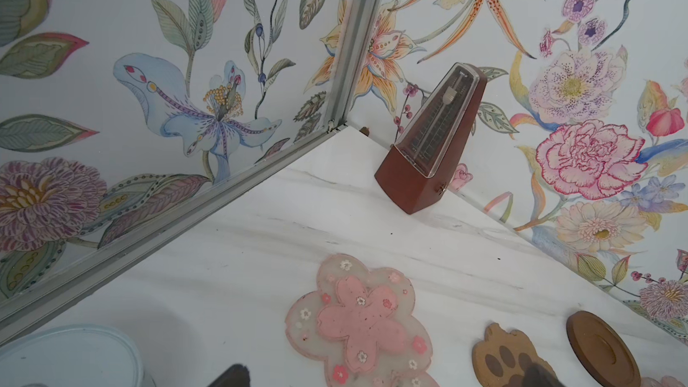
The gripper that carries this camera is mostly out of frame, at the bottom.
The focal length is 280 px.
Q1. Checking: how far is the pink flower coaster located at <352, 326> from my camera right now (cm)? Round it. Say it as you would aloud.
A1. Twenty-nine centimetres

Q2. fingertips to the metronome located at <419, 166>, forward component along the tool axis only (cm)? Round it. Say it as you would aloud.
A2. Thirty-five centimetres

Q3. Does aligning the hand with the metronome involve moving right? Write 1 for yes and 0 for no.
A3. 1

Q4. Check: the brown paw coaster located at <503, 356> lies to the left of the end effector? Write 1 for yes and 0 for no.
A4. 0

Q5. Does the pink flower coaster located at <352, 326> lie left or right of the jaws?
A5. Left

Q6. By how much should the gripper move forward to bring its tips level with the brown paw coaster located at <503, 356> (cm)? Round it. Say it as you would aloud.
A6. Seventeen centimetres

